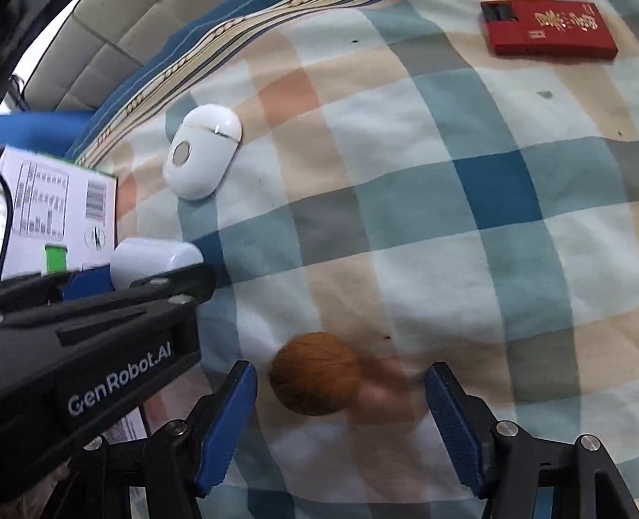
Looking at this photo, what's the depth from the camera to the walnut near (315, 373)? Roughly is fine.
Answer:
11 cm
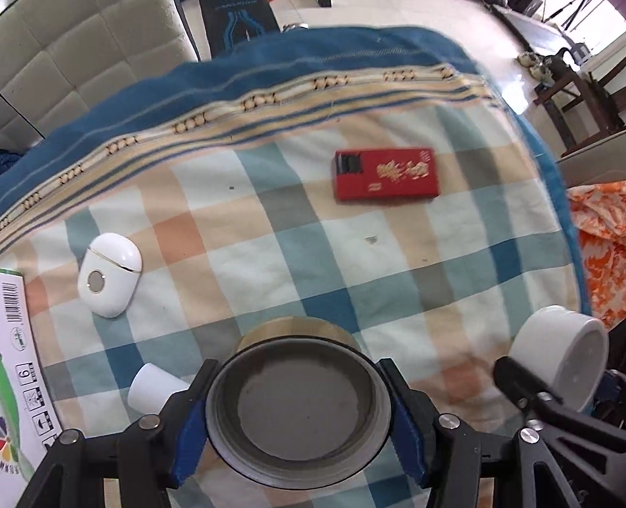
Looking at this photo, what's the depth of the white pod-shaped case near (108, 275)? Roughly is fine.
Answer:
16 cm
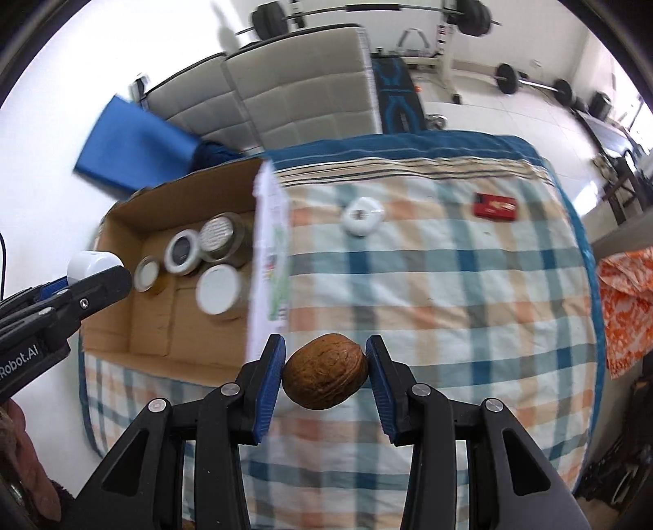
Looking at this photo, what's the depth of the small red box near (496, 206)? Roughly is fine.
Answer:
29 cm
